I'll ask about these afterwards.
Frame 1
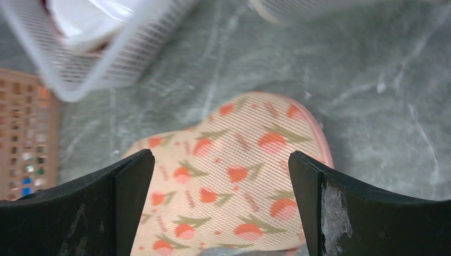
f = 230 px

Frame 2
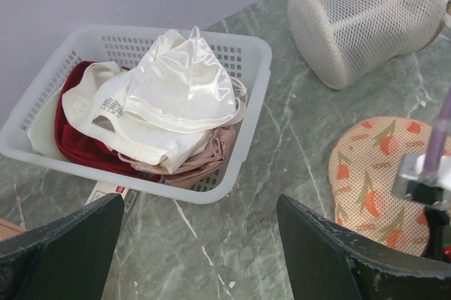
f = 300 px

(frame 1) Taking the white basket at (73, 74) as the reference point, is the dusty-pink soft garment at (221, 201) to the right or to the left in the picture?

right

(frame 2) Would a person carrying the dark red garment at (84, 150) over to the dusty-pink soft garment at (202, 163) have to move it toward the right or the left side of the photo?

right

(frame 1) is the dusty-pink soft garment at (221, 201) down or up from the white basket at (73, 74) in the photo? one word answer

down

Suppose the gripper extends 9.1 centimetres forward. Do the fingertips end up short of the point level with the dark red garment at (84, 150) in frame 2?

yes

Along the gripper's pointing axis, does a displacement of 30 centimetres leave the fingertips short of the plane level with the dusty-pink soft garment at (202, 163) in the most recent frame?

no

